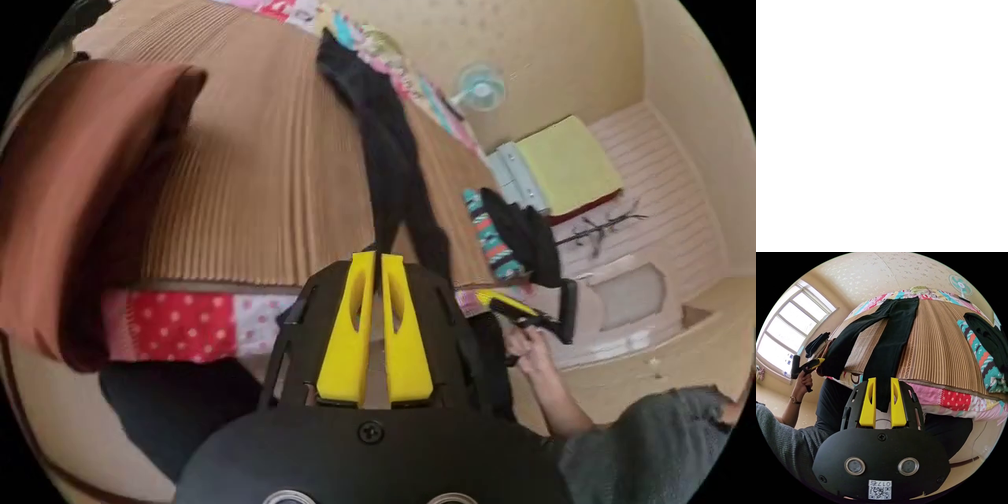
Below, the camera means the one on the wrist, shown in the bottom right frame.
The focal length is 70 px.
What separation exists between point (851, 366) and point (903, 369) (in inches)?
10.57

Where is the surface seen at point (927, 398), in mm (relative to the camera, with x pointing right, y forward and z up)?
(134, 196, -55)

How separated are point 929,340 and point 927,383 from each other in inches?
7.39

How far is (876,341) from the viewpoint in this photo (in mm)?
353

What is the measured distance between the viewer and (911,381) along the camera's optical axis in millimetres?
224

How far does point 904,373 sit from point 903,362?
0.043m

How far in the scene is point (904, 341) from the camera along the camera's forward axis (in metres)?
0.277

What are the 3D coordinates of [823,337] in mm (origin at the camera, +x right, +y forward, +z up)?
(-692, 597, 508)

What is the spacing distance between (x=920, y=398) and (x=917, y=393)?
1.8cm

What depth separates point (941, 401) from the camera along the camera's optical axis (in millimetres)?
170

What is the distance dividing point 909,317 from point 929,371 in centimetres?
35.6

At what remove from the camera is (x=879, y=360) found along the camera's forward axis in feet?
0.962

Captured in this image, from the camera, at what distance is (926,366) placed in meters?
0.214

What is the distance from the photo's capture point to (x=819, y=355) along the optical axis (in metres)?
0.636

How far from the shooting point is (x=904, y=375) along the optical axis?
241mm

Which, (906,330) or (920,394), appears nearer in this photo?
(920,394)

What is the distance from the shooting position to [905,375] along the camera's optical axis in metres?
0.239

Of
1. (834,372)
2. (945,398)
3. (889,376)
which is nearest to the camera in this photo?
(945,398)

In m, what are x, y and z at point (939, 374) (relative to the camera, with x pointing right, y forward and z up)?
(0.177, 0.191, 0.019)

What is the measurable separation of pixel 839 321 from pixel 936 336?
2040 mm

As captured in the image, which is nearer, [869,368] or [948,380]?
[948,380]

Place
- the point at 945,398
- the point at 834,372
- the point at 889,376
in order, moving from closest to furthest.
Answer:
the point at 945,398
the point at 889,376
the point at 834,372

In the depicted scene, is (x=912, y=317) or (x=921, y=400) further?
(x=912, y=317)
